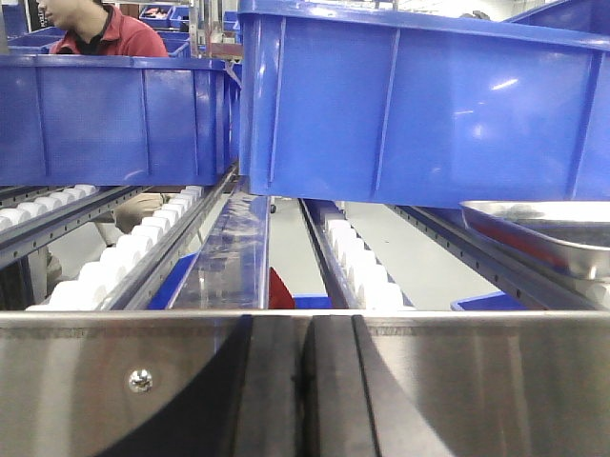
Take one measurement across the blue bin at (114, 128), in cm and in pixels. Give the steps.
True size ≈ 17.4 cm
Edge pixels: (114, 56), (114, 184)
Size in pixels = 184 - 56 = 128 px
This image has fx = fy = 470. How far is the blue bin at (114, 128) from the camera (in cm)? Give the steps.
Depth = focal length * true size / size in pixels = 470 * 17.4 / 128 = 63.9 cm
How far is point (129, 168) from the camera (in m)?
0.66
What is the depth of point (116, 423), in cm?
14.6
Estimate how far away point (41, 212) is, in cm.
54.0
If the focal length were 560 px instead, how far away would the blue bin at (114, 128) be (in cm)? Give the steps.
Depth = focal length * true size / size in pixels = 560 * 17.4 / 128 = 76.1 cm
